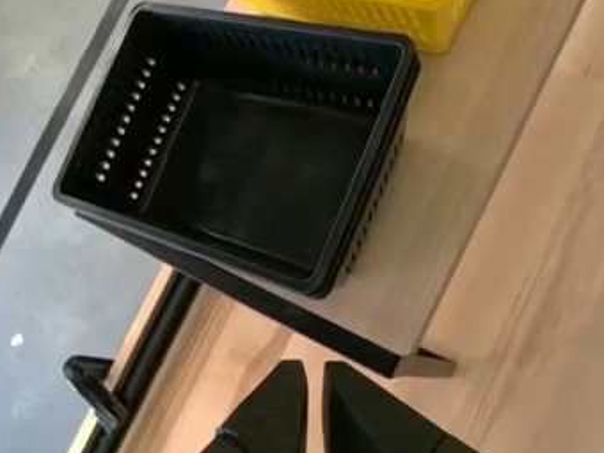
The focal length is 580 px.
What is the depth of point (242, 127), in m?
0.342
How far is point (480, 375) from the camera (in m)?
0.395
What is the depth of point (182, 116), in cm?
34.8
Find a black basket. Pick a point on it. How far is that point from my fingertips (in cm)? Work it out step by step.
Where the fingertips would meet: at (324, 390), depth ≈ 11.0 cm
Black basket: at (233, 158), depth ≈ 34.1 cm
Ahead = object depth − fingertip depth = 34.1 − 11.0 = 23.1 cm
Right of the fingertips ≈ -3.2 cm
Down from the fingertips ≈ -9.6 cm
Total distance = √(ahead² + right² + down²) = √(23.1² + (-3.2)² + (-9.6)²) = 25.2 cm
